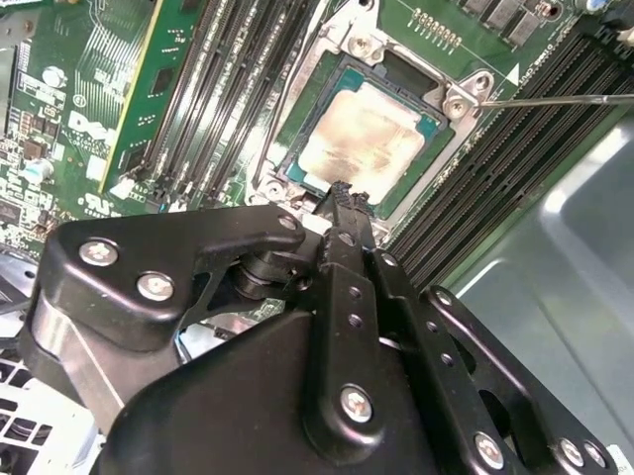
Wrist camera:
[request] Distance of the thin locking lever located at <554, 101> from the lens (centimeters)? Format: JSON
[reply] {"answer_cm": 12.6}
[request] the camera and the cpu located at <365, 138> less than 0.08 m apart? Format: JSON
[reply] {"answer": false}
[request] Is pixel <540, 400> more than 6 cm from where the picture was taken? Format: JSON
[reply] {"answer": true}
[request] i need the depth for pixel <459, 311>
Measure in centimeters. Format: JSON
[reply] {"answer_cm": 11.6}
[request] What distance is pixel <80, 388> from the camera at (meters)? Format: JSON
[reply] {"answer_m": 0.065}
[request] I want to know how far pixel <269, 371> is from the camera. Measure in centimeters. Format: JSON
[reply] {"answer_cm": 6.8}
